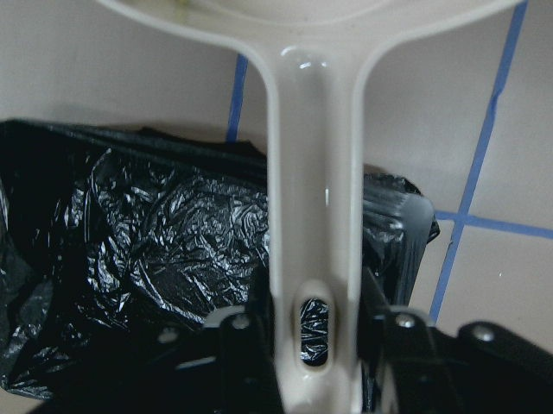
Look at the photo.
Which of the two, the spot at (420, 229) or the spot at (257, 337), is further from the camera?
the spot at (420, 229)
How far is the spot at (231, 373) from me, looking through this camera, in cm?
8.9 centimetres
Camera distance of the spot at (34, 360), in cm?
38.0 centimetres
Which is farther away in this picture, the spot at (276, 172) or the spot at (441, 207)?
the spot at (441, 207)
depth of the spot at (299, 123)
I need it in cm.
15.3 centimetres
What distance is there between the spot at (441, 207) and the spot at (276, 172), in cm?
28.9 centimetres
